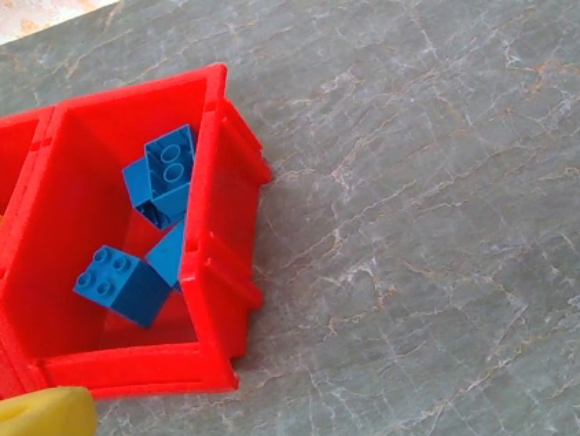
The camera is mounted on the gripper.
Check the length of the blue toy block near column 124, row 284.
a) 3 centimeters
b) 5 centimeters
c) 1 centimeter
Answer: b)
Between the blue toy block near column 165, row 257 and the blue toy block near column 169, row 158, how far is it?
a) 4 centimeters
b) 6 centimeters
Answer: b)
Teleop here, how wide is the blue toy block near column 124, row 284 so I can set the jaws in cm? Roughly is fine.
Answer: 3 centimeters
